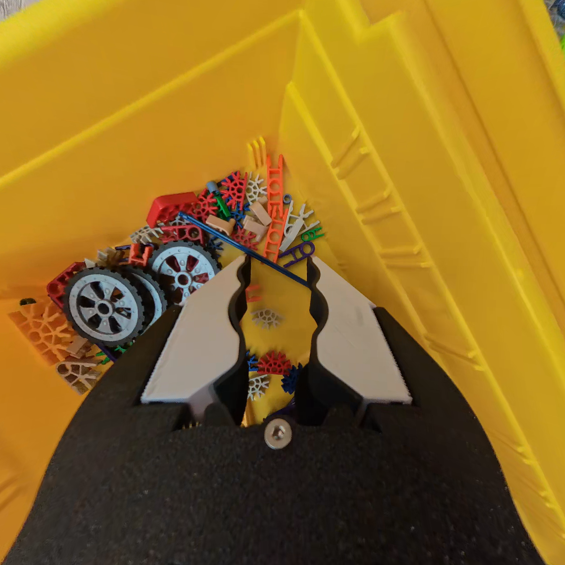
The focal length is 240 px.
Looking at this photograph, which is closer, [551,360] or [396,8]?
[551,360]

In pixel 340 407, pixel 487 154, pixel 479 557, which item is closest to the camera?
pixel 479 557

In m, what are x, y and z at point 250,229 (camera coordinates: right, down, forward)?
(-0.019, -0.032, 0.142)

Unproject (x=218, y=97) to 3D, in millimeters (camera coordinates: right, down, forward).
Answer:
(-24, -70, 90)

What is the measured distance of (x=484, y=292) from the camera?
74mm

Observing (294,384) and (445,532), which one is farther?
(294,384)

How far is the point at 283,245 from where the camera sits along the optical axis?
0.147m

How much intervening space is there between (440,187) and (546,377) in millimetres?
65

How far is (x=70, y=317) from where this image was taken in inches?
5.14

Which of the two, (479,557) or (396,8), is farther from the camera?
(396,8)

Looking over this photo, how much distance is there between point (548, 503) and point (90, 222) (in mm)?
238

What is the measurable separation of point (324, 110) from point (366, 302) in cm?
7.7

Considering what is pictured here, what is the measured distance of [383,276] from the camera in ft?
0.391

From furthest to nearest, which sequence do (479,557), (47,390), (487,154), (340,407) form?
(47,390) > (487,154) > (340,407) > (479,557)

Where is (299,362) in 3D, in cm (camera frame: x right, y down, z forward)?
(1.2, 5.4, 16.0)

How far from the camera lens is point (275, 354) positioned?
158 mm

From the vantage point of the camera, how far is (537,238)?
0.087 metres

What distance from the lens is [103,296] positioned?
13.2cm

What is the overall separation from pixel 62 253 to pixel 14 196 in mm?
51

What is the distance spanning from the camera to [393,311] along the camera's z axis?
0.130 meters

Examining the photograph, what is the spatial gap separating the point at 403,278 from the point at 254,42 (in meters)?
0.104

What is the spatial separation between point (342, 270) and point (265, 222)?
2.41 inches

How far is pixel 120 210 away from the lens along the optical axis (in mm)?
119
